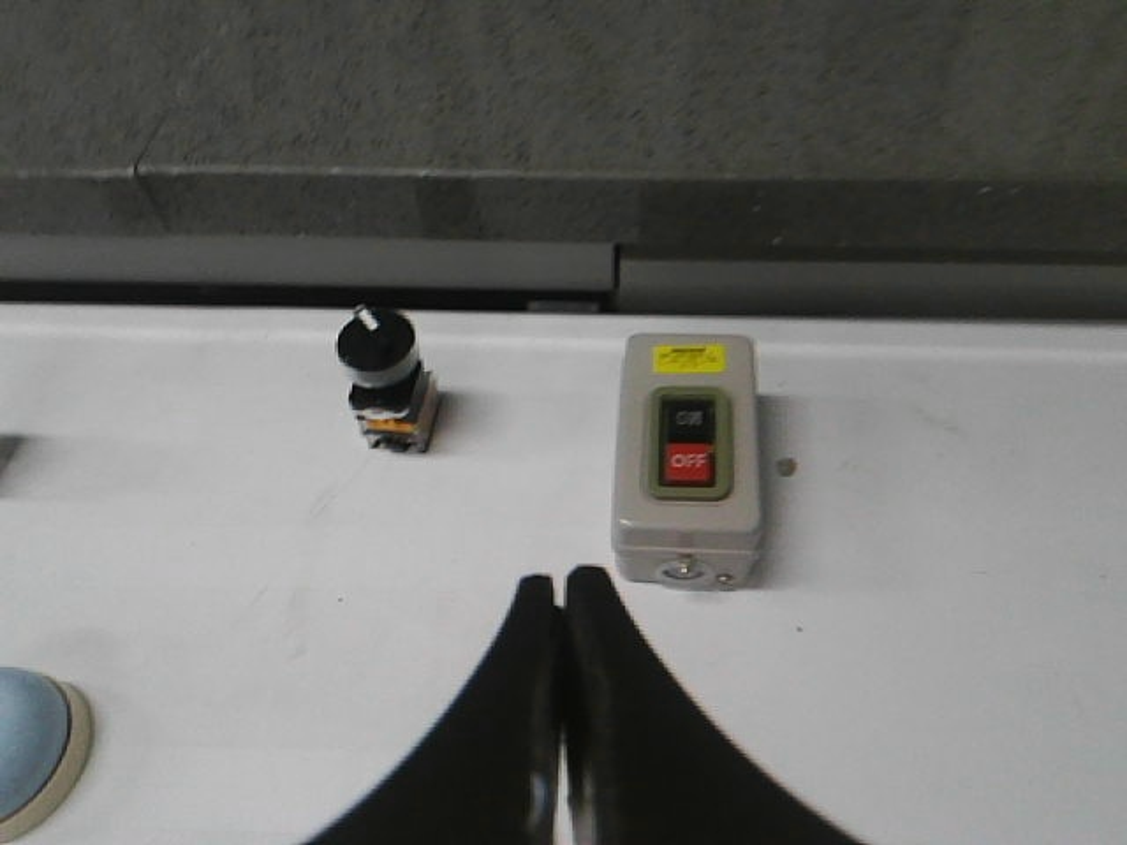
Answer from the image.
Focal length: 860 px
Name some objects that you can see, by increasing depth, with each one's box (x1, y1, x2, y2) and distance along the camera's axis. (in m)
- gray switch box: [613, 334, 762, 590]; 0.332 m
- black rotary switch: [336, 306, 438, 451]; 0.385 m

